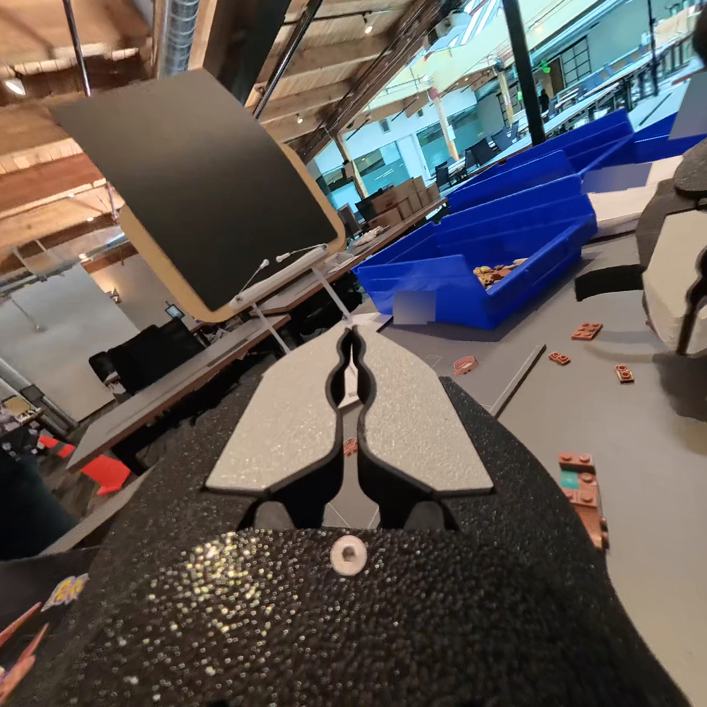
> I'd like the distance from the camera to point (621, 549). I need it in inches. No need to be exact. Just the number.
6
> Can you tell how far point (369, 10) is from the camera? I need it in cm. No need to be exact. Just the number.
421
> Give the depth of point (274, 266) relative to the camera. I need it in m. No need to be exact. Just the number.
0.54
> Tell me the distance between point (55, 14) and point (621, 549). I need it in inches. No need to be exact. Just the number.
163
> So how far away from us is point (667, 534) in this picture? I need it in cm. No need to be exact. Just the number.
14
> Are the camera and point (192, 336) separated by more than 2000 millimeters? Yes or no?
Yes
